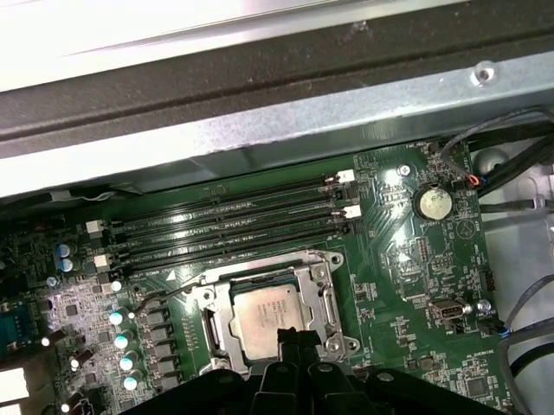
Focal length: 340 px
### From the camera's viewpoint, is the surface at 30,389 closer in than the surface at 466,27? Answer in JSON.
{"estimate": false}

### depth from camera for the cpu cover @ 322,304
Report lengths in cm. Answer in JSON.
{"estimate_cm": 20.9}

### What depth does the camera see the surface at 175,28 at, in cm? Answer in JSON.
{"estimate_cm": 23.0}

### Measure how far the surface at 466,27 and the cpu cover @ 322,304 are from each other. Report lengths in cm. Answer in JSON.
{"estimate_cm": 17.3}

